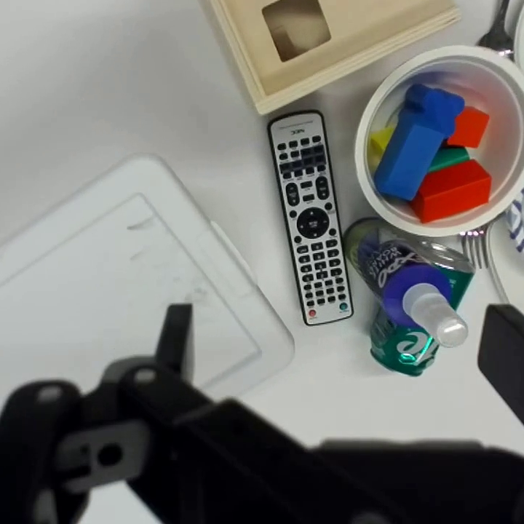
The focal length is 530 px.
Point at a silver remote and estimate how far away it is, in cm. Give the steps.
Position in the image: (298, 129)
Edges: (294, 113), (331, 321)
Size in the image = sqrt((331 - 294)^2 + (321 - 113)^2) = 211 px
Physical size ≈ 20.6 cm
Depth = focal length * physical size / size in the image = 530 * 20.6 / 211 = 51.7 cm
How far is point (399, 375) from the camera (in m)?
0.584
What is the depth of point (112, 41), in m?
0.452
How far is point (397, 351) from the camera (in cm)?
52.8
